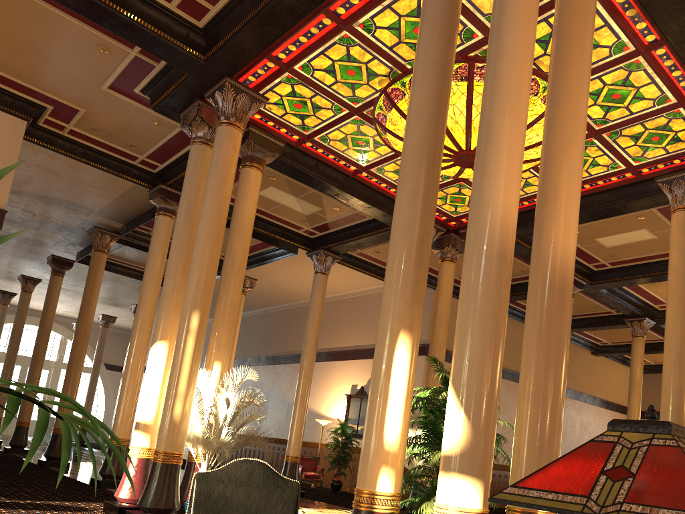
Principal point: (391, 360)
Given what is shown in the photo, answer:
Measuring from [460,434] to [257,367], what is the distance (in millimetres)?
19533

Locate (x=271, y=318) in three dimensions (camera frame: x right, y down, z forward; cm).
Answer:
(-452, -164, 2249)

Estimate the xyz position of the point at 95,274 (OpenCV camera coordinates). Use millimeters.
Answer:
(-7307, -2155, 14477)

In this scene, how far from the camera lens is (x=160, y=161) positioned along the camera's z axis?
11.2m

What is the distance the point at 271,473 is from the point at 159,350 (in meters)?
5.59

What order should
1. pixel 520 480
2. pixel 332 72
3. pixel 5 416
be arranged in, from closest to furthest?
pixel 520 480 < pixel 5 416 < pixel 332 72

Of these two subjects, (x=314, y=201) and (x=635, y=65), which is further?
(x=314, y=201)

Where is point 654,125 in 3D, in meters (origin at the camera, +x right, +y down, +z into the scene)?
(3.71, -3.32, 8.20)

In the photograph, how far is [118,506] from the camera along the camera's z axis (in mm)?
7459

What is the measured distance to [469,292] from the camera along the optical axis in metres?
3.99

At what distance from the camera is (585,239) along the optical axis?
489 inches

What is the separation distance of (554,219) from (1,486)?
30.4 ft

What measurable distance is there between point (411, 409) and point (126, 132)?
865 cm

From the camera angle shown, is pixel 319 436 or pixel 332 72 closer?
pixel 332 72

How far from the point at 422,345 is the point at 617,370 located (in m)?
11.4

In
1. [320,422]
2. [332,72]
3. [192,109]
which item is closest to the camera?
[332,72]

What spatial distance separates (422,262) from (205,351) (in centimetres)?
2316

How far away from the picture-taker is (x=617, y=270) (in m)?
13.8

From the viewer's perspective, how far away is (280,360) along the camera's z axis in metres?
21.4

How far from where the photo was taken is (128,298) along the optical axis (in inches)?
949

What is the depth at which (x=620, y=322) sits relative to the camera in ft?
57.9

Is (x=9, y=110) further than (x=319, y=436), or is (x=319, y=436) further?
(x=319, y=436)

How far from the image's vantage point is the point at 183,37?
7328 mm
